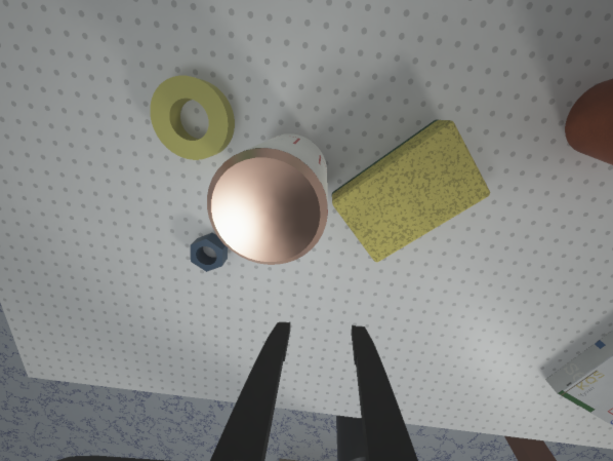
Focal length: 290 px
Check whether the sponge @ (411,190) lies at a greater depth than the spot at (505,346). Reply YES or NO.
NO
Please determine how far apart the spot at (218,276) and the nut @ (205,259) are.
A string stretched from the spot at (218,276) to the nut @ (205,259) would measure 2.8 cm.
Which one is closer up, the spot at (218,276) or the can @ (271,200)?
Comparing the spot at (218,276) with the can @ (271,200), the nearer to the camera is the can @ (271,200).
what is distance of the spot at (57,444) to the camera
By my estimate, the spot at (57,444) is 197.3 cm from the camera.
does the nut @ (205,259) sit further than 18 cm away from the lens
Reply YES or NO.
YES
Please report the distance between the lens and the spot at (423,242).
The spot at (423,242) has a depth from the camera of 28.3 cm.
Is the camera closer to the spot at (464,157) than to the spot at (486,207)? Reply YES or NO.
YES
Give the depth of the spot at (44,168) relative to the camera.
The distance from the camera to the spot at (44,168) is 27.9 cm.
